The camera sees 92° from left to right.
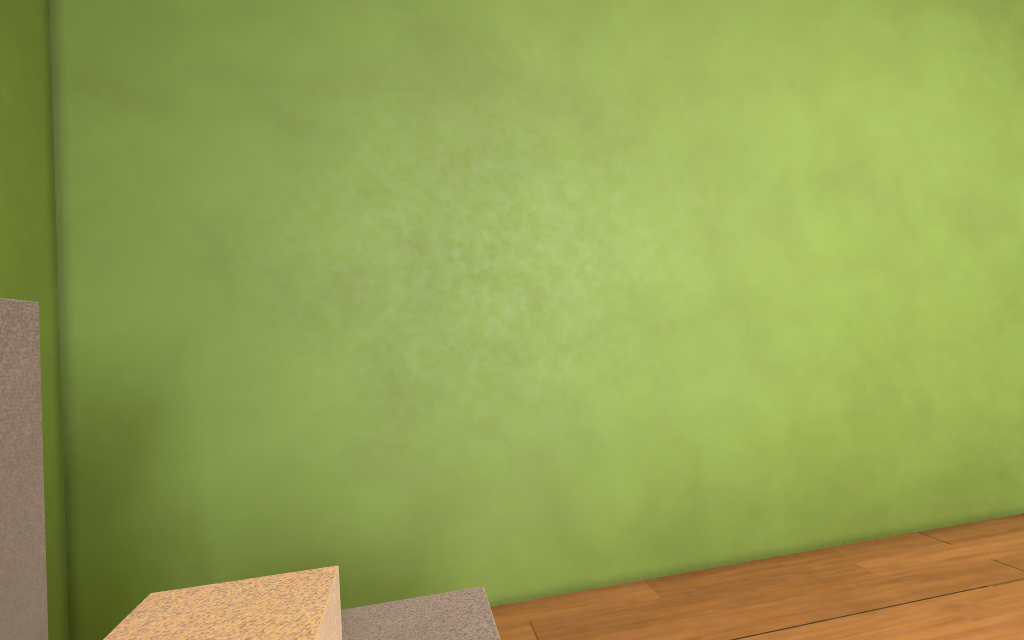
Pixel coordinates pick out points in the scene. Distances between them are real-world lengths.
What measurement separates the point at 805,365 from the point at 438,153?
62.85 inches

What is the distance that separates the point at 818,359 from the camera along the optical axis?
195.9 centimetres

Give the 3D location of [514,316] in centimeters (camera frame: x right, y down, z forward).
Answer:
(0.9, -1.2, 171.5)

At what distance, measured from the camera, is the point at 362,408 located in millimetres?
1598

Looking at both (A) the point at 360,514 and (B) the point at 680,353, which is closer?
(A) the point at 360,514

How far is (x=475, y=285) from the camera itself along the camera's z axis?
169.2 cm

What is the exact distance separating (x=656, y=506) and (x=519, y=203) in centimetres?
118.2

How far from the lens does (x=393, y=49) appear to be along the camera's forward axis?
5.485 ft

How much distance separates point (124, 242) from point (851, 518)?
8.913 ft

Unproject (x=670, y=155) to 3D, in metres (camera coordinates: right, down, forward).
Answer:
(0.592, -0.615, 1.867)

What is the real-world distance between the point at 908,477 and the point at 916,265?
86.9cm

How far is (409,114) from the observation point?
1.673 m

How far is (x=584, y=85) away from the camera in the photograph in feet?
5.933

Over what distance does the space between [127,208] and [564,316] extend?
4.566 ft

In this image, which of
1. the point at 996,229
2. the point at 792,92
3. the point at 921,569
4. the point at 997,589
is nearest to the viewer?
the point at 997,589

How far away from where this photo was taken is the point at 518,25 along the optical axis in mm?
1767

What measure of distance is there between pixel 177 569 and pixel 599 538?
1317 millimetres

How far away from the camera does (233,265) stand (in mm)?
1539

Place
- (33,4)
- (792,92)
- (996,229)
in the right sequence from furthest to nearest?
(996,229) → (792,92) → (33,4)

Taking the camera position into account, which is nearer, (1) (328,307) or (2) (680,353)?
(1) (328,307)

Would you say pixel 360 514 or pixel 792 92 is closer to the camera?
pixel 360 514

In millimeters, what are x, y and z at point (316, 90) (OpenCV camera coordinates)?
(-632, -742, 1614)

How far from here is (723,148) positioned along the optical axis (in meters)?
1.915
